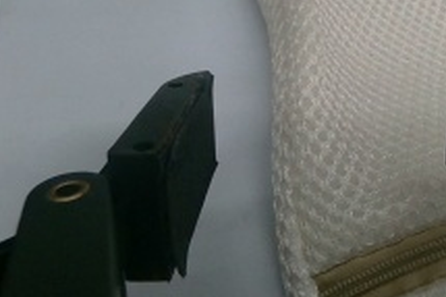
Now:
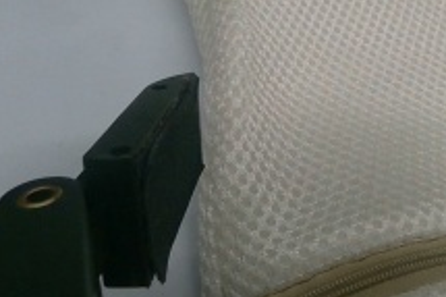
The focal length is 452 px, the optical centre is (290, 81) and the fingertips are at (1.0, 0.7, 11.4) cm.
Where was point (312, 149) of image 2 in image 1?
[383, 127]
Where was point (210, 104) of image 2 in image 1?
[280, 83]
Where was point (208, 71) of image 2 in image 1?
[277, 48]
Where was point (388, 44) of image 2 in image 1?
out of view
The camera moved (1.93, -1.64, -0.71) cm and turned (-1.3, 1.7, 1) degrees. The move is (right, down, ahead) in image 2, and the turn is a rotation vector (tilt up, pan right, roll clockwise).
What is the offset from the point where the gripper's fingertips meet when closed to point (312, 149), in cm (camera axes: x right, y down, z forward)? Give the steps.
Match in image 1: (383, 127)
Lens distortion: small
Without the rotation = (383, 127) rotated by (1.3, -1.7, -1) degrees = (370, 115)
Disparity in x = 370 - 312 = 58 px
Pixels from centre = 370 - 290 = 80 px
Depth = (focal length × move right - pixels from centre × move ahead) / disparity = (452 × 1.93 - 80 × (-0.71)) / 58 = (872.36 - (-56.8)) / 58 = 929.16 / 58 = 16.0 cm
Right of the camera = (x - centre x) × depth / focal length = (312 - 290) × 16.0 / 452 = 0.8 cm
Down from the camera = (y - centre y) × depth / focal length = (149 - 81) × 16.0 / 452 = 2.4 cm
From the fingertips = (right, down, depth) - fingertips = (0.8, 2.4, 16.0) - (1.0, 0.7, 11.4) = (-0.2, 1.7, 4.6) cm
Between the fingers? no
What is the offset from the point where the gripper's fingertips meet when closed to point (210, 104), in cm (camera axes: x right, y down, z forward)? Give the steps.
Match in image 1: (280, 83)
Lens distortion: small
Without the rotation = (280, 83) rotated by (1.3, -1.7, -1) degrees = (267, 73)
Disparity in x = 267 - 210 = 57 px
Pixels from centre = 267 - 290 = -23 px
Depth = (focal length × move right - pixels from centre × move ahead) / disparity = (452 × 1.93 - (-23) × (-0.71)) / 57 = (872.36 - 16.33) / 57 = 856.03 / 57 = 15.0 cm
Right of the camera = (x - centre x) × depth / focal length = (210 - 290) × 15.0 / 452 = -2.7 cm
Down from the camera = (y - centre y) × depth / focal length = (104 - 81) × 15.0 / 452 = 0.8 cm
From the fingertips = (right, down, depth) - fingertips = (-2.7, 0.8, 15.0) - (1.0, 0.7, 11.4) = (-3.7, 0.1, 3.6) cm
Between the fingers? no
